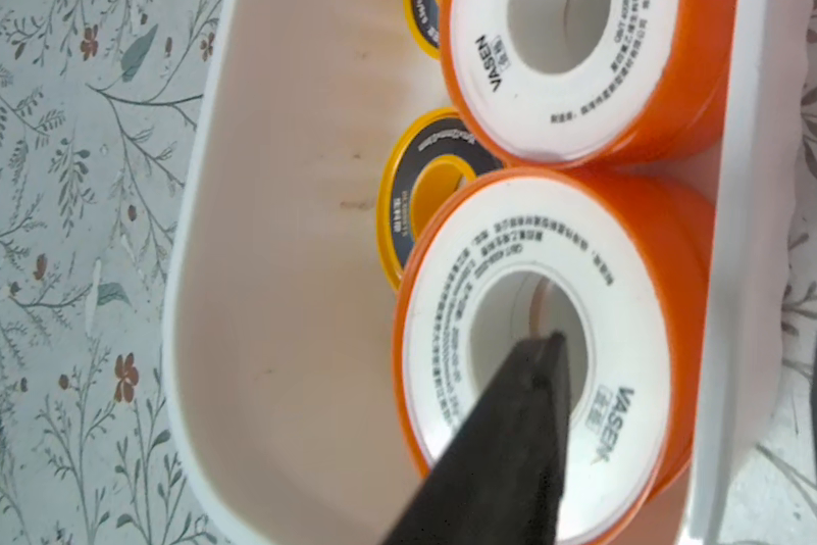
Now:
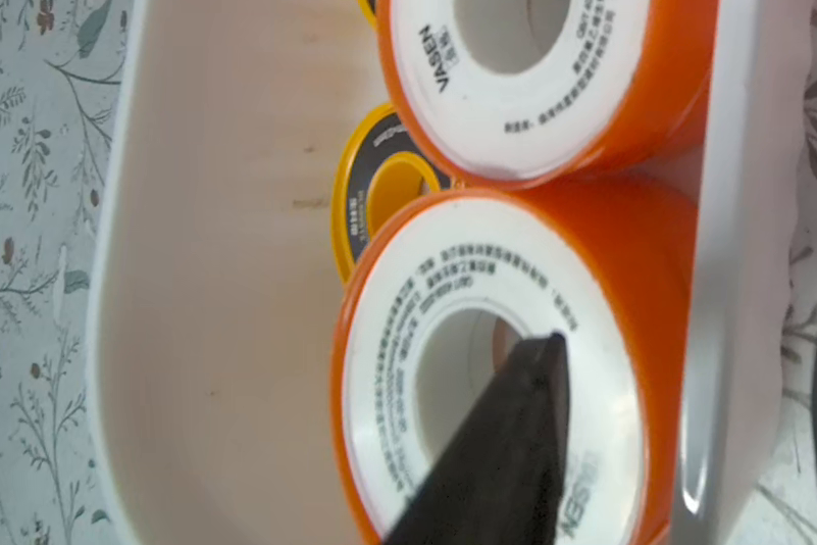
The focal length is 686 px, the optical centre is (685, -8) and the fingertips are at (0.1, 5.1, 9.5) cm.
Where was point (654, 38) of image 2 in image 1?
[680, 42]
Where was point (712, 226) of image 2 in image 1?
[728, 204]
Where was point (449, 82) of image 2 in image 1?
[501, 82]
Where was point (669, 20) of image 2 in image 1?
[692, 29]
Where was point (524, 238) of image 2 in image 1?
[569, 209]
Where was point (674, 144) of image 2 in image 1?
[693, 138]
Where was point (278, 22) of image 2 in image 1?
[337, 39]
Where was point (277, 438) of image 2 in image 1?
[328, 412]
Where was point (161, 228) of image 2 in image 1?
[232, 219]
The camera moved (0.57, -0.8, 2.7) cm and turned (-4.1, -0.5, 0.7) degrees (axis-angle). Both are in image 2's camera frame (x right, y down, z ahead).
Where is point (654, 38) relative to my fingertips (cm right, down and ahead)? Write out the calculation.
Match in image 1: (680, 42)
Lens distortion: small
With the camera's turn undone = (680, 42) rotated by (4.1, 0.5, -0.7) degrees = (686, -7)
Shift in y = -7 - 38 = -45 px
Pixels from centre = -7 - (-8) = 1 px
Depth = (focal length * move down - pixels from centre * move ahead) / shift = (686 * (-0.8) - 1 * 2.7) / (-45) = (-548.8 - 2.7) / (-45) = -551.5 / (-45) = 12.3 cm
Right of the camera = (x - centre x) * depth / focal length = (654 - 685) * 12.3 / 686 = -0.6 cm
Down from the camera = (y - centre y) * depth / focal length = (38 - (-8)) * 12.3 / 686 = 0.8 cm
From the fingertips = (right, down, depth) - fingertips = (-0.6, 0.8, 12.3) - (0.1, 5.1, 9.5) = (-0.7, -4.3, 2.8) cm
If I closed now, would that point be between the fingertips? no
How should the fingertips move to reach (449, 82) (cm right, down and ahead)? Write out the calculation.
Match in image 1: (501, 82)
Lens distortion: small
With the camera's turn undone = (501, 82) rotated by (4.1, 0.5, -0.7) degrees = (509, 34)
Shift in x = 509 - 449 = 60 px
Pixels from centre = 509 - 685 = -176 px
Depth = (focal length * move right - pixels from centre * move ahead) / shift = (686 * 0.57 - (-176) * 2.7) / 60 = (391.02 - (-475.2)) / 60 = 866.22 / 60 = 14.4 cm
Right of the camera = (x - centre x) * depth / focal length = (449 - 685) * 14.4 / 686 = -5.0 cm
Down from the camera = (y - centre y) * depth / focal length = (82 - (-8)) * 14.4 / 686 = 1.9 cm
From the fingertips = (right, down, depth) - fingertips = (-5.0, 1.9, 14.4) - (0.1, 5.1, 9.5) = (-5.1, -3.2, 4.9) cm
If I closed now, would that point be between the fingertips? no
